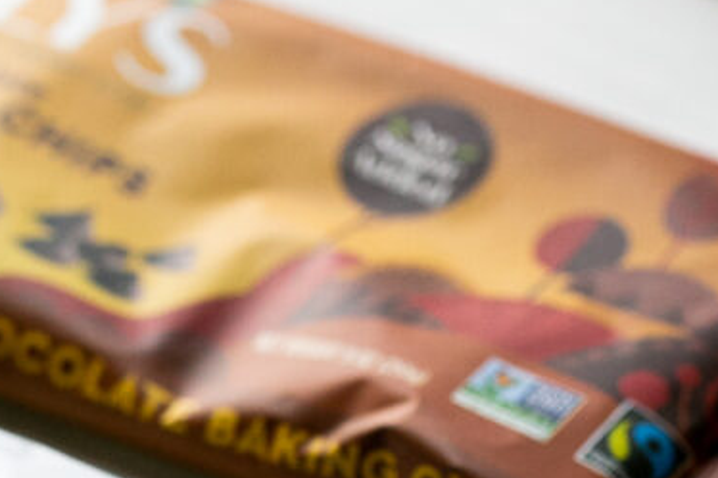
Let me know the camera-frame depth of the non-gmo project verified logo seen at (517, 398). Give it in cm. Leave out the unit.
48.8
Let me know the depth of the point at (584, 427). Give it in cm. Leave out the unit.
48.2
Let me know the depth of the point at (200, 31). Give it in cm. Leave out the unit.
55.0
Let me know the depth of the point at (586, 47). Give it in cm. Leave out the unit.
59.8
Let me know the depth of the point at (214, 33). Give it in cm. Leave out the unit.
54.9
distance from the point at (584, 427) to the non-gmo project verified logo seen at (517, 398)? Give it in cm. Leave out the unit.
1.4
